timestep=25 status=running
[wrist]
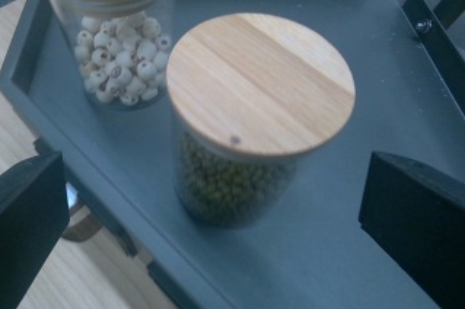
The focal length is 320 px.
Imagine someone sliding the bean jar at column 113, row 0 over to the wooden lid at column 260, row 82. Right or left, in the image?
Right.
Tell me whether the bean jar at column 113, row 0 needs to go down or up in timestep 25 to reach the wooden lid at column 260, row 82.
Down.
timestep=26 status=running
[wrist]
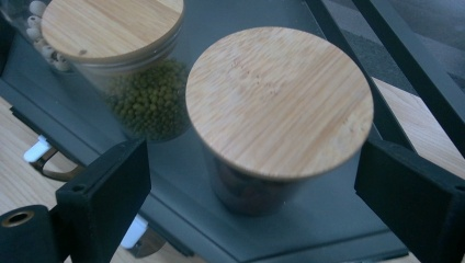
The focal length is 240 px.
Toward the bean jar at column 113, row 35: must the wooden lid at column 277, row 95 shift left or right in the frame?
Left.
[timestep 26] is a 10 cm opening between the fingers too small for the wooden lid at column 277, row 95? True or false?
False.
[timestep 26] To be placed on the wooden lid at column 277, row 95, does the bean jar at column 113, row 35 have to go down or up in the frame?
Down.
